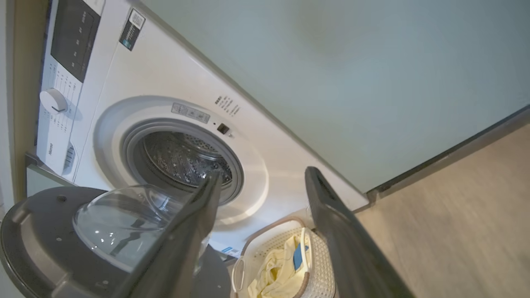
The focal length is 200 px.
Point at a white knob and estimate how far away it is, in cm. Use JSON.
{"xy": [52, 98], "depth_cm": 41.8}
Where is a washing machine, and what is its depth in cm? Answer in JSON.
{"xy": [150, 122], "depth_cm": 46.0}
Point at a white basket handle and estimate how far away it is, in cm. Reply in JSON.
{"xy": [240, 261], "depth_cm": 67.2}
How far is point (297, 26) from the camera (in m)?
0.312
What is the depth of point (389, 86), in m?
0.361
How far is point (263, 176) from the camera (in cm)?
54.0
